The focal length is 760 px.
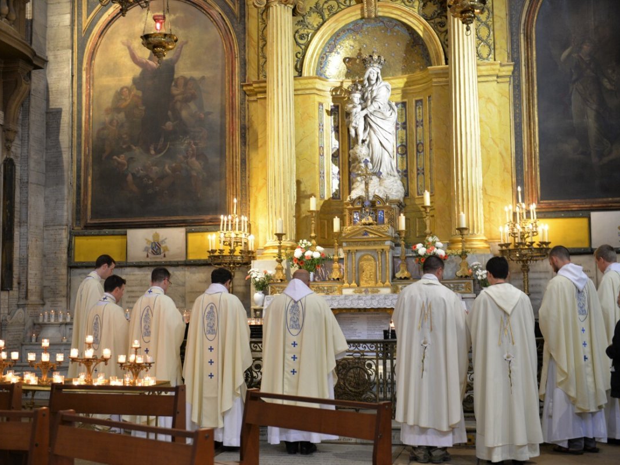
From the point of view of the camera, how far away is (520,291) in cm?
739

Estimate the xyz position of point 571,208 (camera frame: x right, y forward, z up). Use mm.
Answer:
(4685, 13599, 438)

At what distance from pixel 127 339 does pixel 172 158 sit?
689 centimetres

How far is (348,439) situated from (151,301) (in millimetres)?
2684

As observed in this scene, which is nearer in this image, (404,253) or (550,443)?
(550,443)

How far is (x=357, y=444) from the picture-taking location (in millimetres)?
8371

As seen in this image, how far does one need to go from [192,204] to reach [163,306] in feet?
22.1

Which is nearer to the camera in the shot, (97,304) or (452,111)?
(97,304)

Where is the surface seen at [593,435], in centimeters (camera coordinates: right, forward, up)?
(287, 769, -205)

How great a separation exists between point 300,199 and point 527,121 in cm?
452

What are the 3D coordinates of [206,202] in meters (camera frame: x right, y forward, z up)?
(-2.03, 15.02, 0.59)

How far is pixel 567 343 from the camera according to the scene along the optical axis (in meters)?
7.71

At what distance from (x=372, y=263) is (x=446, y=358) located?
561 centimetres

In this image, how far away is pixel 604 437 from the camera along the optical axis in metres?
7.72

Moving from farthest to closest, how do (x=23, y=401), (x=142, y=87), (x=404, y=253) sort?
(x=142, y=87)
(x=404, y=253)
(x=23, y=401)

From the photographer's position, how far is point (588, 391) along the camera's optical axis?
767 centimetres

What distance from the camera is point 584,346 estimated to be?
25.5 ft

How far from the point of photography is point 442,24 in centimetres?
1461

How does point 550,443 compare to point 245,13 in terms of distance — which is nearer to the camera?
point 550,443

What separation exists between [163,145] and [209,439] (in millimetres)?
12415

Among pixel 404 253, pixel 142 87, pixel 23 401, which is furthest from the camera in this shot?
pixel 142 87

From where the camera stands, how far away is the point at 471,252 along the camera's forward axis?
1318 centimetres

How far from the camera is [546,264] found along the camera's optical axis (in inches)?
534
